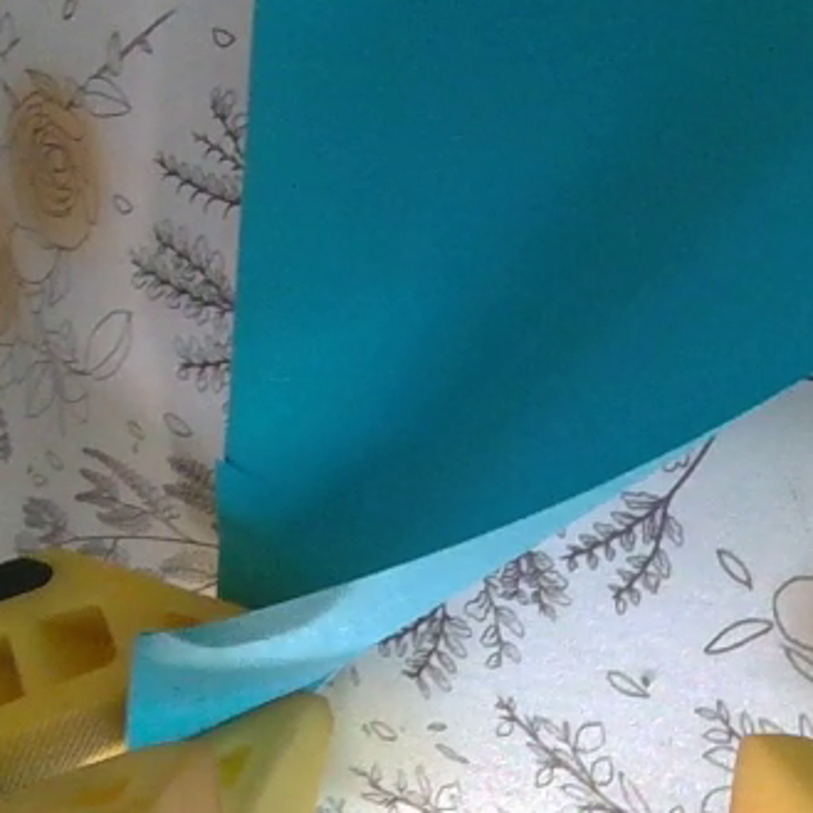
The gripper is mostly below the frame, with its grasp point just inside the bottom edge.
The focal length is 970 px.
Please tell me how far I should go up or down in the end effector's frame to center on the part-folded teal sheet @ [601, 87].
2.4 inches up

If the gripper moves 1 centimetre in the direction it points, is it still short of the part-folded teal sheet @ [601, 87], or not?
yes

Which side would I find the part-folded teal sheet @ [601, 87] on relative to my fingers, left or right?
right

